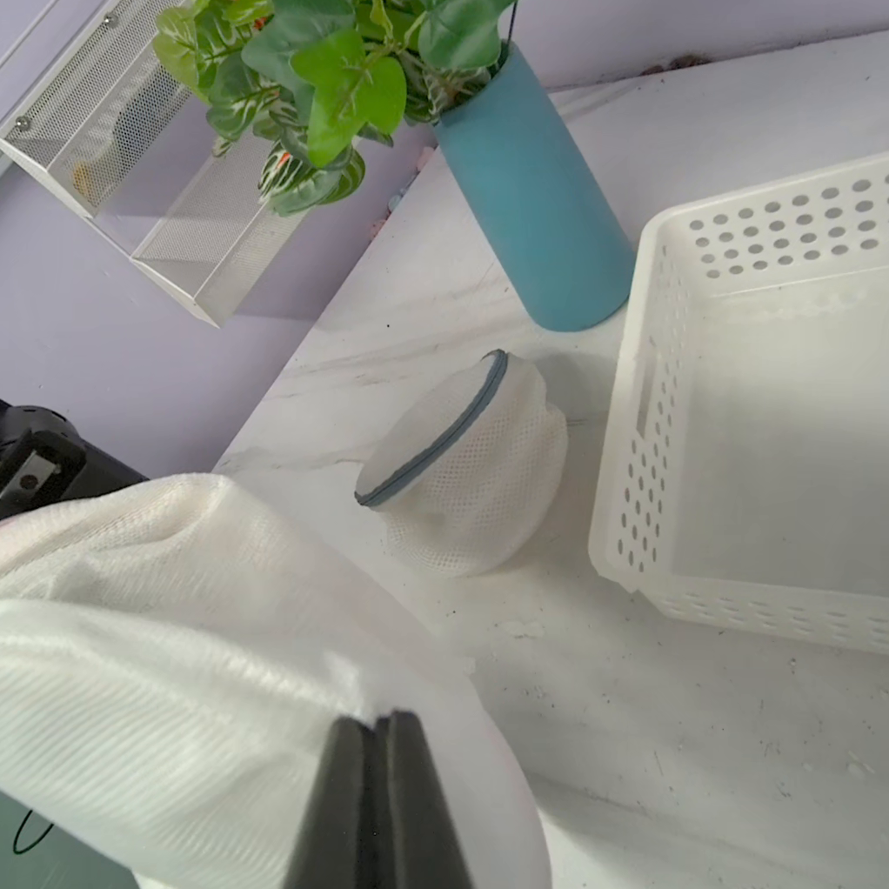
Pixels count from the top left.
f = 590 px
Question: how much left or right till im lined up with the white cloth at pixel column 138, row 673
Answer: Should be 3.9 centimeters to the left.

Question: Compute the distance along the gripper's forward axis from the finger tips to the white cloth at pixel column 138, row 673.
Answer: The white cloth at pixel column 138, row 673 is 0.6 centimeters ahead.

